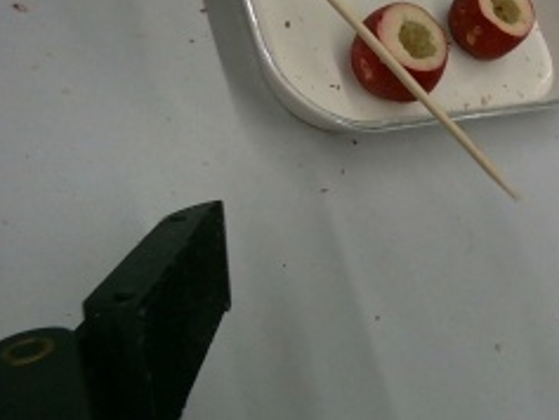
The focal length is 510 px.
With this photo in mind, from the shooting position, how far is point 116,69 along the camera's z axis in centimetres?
14.4

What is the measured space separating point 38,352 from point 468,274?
13.6 cm

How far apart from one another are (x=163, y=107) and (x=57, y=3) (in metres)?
0.04

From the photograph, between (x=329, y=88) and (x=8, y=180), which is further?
(x=329, y=88)

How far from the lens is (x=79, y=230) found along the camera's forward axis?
0.13 metres

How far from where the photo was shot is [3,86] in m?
0.13

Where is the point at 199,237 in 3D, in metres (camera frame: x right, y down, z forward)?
(-0.012, 0.004, 0.083)

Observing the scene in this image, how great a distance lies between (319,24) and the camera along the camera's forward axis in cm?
16.8

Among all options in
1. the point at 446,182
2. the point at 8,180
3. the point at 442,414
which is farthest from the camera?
the point at 446,182

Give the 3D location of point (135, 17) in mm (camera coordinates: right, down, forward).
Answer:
(-40, -54, 150)

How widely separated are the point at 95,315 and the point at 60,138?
8.3 cm

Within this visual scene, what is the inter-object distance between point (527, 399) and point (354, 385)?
2.52 inches

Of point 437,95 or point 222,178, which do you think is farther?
point 437,95

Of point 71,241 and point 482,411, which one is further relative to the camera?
point 482,411

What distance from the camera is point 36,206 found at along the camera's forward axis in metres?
0.13

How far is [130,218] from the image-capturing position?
0.14m

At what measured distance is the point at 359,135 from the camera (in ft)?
0.54

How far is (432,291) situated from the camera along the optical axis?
6.26 inches

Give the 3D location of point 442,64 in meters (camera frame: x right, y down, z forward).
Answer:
(0.051, -0.046, 0.155)

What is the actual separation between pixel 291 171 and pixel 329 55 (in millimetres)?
43

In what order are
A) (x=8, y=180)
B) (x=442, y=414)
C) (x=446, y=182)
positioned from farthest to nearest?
(x=446, y=182)
(x=442, y=414)
(x=8, y=180)

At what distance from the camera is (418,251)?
0.16 m

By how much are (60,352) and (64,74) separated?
0.10m
